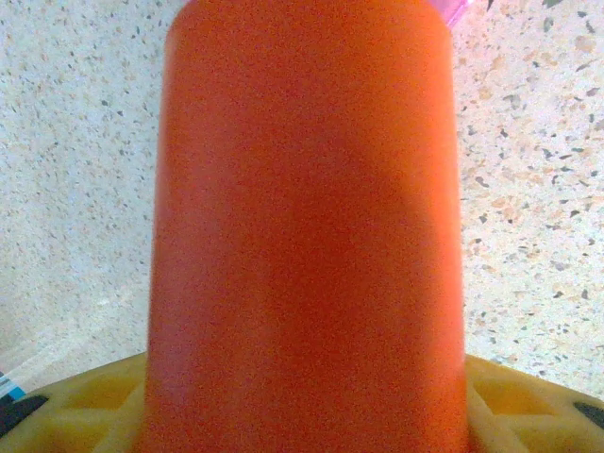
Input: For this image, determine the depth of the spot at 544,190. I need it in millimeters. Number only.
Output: 119
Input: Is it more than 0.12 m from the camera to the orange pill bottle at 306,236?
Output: No
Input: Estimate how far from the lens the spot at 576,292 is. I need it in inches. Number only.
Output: 5.0
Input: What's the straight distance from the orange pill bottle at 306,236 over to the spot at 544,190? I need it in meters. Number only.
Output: 0.105
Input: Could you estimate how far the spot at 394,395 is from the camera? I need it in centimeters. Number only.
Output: 5.1
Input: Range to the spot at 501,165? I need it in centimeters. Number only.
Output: 12.2
